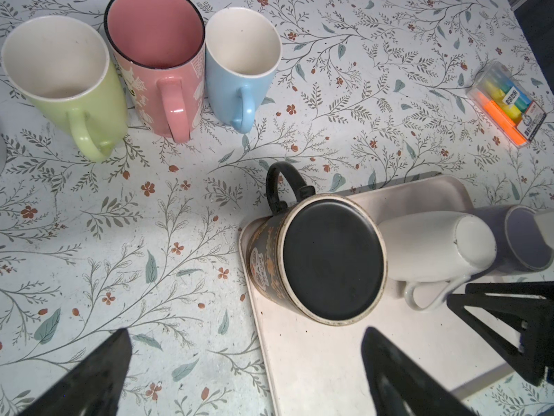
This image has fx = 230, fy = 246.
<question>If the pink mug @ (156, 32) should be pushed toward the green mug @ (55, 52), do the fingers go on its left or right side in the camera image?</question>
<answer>right</answer>
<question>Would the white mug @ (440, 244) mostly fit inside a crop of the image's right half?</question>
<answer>yes</answer>
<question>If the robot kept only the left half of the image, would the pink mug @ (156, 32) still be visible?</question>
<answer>yes</answer>
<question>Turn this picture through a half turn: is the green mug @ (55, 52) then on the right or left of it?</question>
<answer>right</answer>
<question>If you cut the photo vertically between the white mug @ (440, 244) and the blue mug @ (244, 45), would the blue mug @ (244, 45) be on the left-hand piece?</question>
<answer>yes</answer>
